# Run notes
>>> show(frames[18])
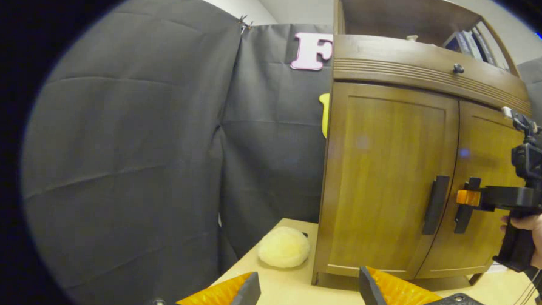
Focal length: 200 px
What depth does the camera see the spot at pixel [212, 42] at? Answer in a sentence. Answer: The depth is 952 mm.
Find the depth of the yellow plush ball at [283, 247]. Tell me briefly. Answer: Estimated at 560 mm.
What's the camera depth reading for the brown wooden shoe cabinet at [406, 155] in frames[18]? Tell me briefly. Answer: Maybe 331 mm.
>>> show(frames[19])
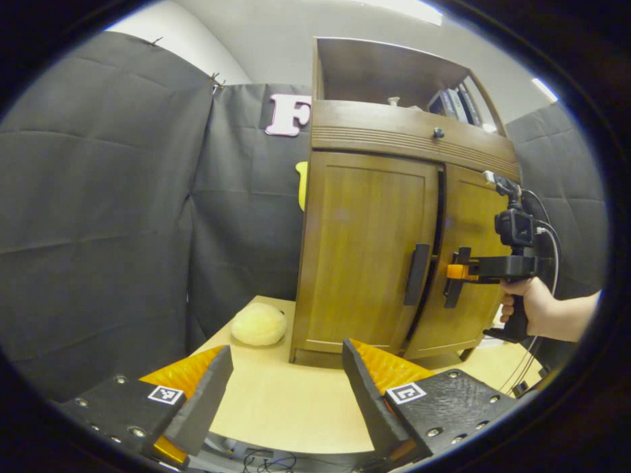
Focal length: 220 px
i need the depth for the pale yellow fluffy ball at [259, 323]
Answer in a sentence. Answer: That's 601 mm.
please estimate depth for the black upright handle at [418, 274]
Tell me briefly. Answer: 432 mm, roughly.
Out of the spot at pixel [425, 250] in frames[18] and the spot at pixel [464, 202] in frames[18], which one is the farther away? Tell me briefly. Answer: Probably the spot at pixel [425, 250] in frames[18].
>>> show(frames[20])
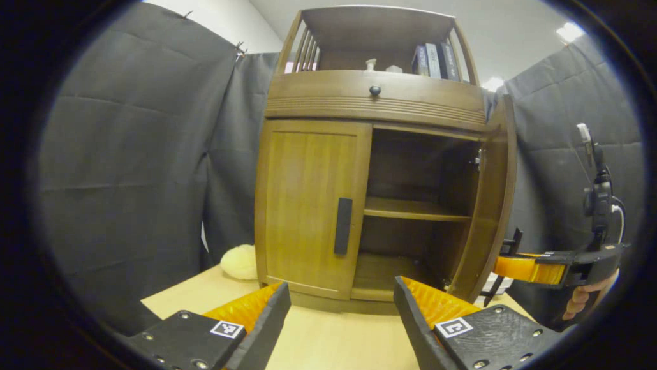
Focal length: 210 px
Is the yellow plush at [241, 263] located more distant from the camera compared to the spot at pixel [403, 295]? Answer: yes
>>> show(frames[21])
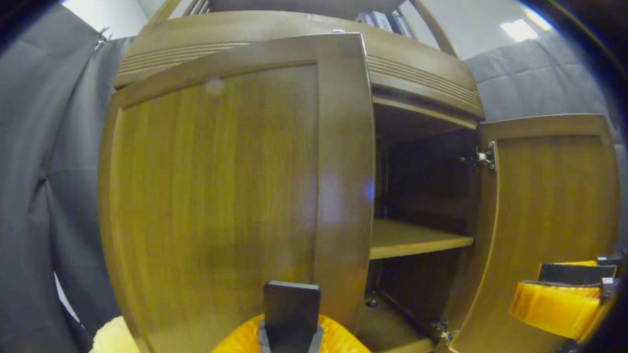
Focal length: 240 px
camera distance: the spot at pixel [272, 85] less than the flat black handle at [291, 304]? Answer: no
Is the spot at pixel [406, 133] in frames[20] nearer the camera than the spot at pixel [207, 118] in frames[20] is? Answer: yes
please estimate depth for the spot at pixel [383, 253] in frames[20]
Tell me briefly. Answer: 814 mm.
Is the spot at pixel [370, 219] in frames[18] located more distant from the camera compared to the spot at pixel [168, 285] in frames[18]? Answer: no
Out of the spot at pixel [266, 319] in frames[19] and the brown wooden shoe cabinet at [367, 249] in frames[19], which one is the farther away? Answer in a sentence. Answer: I'd go with the spot at pixel [266, 319] in frames[19].
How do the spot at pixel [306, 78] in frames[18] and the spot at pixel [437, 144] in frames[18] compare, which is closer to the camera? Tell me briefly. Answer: Looks like the spot at pixel [437, 144] in frames[18].
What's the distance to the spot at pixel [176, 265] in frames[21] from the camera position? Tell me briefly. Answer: Depth: 146 mm.
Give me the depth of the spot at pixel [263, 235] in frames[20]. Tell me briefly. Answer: Roughly 507 mm.
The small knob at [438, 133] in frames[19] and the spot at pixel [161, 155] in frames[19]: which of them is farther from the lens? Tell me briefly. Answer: Probably the spot at pixel [161, 155] in frames[19].
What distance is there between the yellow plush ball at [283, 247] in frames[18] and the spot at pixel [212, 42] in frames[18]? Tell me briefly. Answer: approx 1244 mm
